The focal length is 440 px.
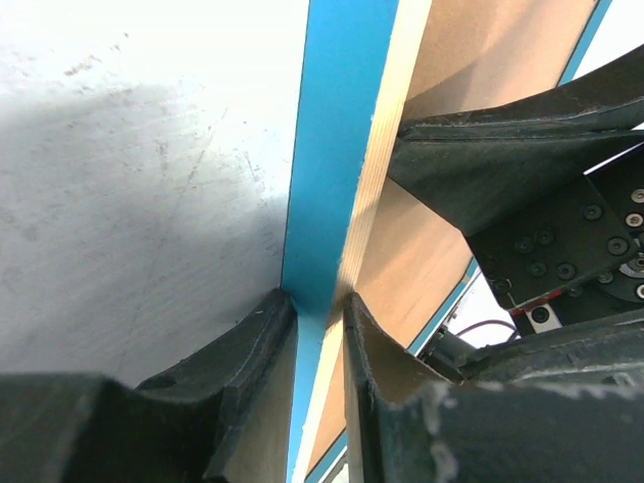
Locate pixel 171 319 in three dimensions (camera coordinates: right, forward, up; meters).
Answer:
(-0.036, 0.107, -0.019)

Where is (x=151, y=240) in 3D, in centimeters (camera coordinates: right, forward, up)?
(-3.4, 8.8, 0.0)

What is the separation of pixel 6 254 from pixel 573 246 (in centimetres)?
16.9

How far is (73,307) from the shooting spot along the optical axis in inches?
3.18

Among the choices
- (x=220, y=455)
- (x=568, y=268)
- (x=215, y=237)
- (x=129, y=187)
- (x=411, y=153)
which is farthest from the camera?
(x=568, y=268)

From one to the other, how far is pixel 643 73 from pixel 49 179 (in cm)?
17.6

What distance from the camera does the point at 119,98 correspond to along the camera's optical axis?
0.223 ft

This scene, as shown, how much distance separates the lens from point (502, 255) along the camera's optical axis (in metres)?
0.17

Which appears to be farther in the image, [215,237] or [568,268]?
[568,268]

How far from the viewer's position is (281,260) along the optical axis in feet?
0.45

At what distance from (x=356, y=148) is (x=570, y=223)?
0.342 ft

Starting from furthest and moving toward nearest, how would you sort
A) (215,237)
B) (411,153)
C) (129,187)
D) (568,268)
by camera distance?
(568,268)
(411,153)
(215,237)
(129,187)

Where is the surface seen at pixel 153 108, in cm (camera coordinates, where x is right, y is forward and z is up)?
(-2.8, 7.4, 2.2)

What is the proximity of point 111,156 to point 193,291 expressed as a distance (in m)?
0.04

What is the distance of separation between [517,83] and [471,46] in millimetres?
102

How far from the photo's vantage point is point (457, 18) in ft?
0.47

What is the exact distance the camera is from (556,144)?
14.4cm

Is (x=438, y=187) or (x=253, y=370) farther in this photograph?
(x=438, y=187)

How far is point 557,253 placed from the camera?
16.3 cm

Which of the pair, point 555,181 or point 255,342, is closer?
point 255,342

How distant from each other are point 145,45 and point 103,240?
3.4 cm

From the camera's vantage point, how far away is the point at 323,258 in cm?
13.1

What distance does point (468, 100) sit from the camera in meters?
0.20
